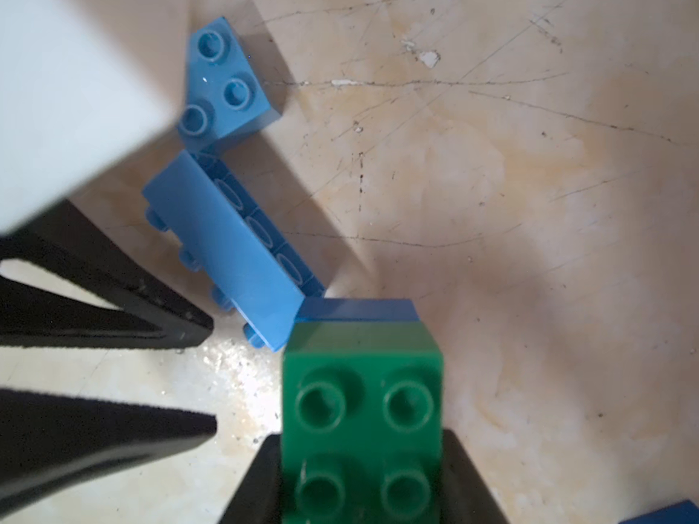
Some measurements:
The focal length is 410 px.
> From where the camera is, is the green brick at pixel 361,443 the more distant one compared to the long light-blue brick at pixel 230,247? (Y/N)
N
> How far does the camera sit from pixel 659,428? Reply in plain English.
The camera is 16.9 centimeters from pixel 659,428.
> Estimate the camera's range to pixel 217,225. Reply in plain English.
12.9 centimeters, roughly.
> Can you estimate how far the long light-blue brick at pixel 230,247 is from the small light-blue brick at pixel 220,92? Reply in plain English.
Somewhere around 4.8 centimeters.
